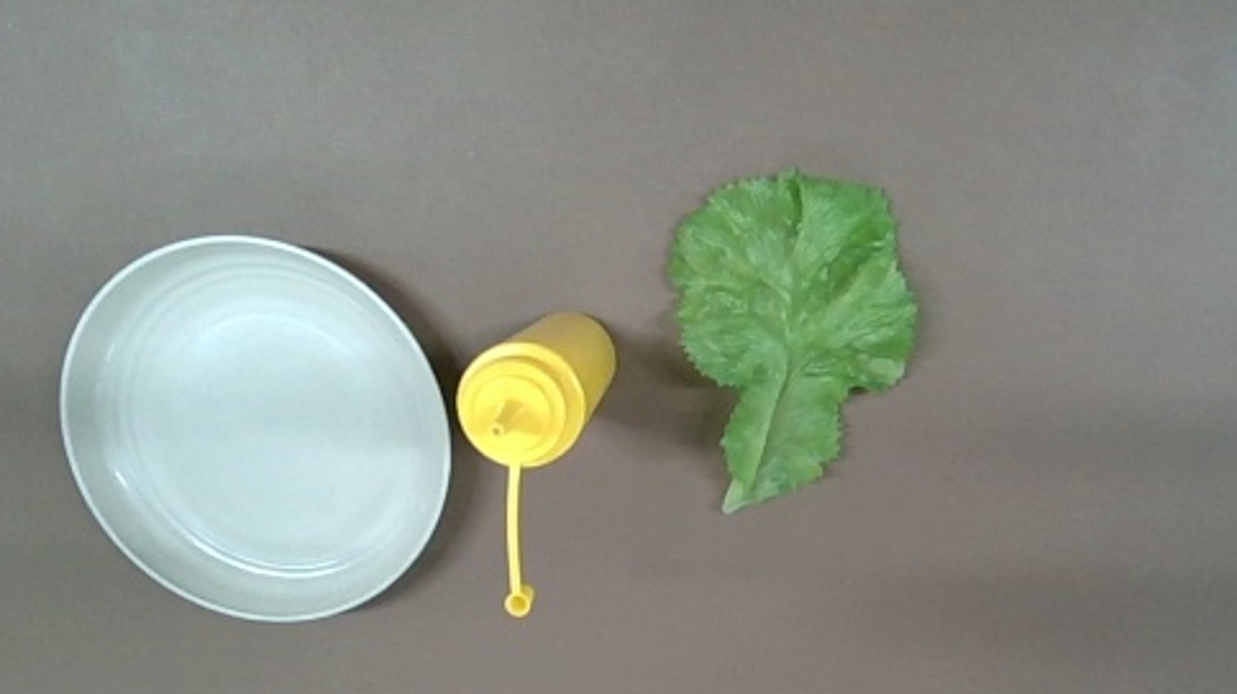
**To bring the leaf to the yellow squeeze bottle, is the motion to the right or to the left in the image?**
left

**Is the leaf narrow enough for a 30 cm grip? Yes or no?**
yes

